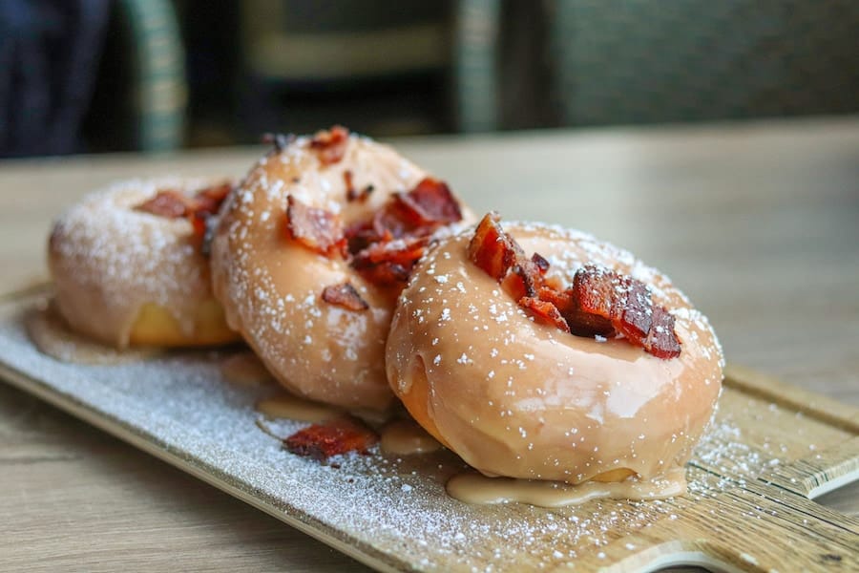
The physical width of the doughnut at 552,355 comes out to 8.8 cm.
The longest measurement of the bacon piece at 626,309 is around 3.4 cm.
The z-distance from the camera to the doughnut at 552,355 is 39.5 cm.
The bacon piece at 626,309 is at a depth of 40.2 cm.
